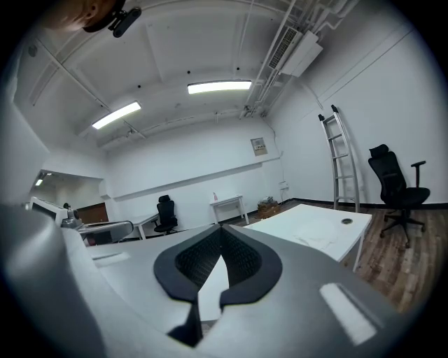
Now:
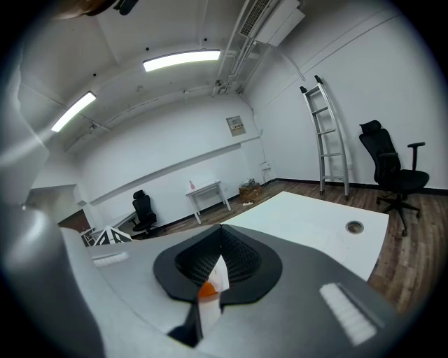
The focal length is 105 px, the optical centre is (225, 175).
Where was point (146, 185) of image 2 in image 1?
[172, 191]
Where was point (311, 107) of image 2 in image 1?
[327, 133]
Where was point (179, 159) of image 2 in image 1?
[206, 171]
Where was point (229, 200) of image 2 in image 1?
[248, 214]
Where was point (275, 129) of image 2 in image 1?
[295, 151]
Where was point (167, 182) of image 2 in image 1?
[192, 191]
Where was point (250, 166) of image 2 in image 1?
[269, 185]
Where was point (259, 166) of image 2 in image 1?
[278, 185]
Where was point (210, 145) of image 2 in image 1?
[235, 162]
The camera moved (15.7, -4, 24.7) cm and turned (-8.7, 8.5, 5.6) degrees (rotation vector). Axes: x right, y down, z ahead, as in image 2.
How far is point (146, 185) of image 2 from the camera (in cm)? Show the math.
Same point in image 1: (172, 191)
Lens distortion: too large to triangulate
Depth ≈ 214.9 cm
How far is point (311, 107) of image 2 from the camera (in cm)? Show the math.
Same point in image 1: (327, 133)
Lens distortion: too large to triangulate
Depth ≈ 119.9 cm
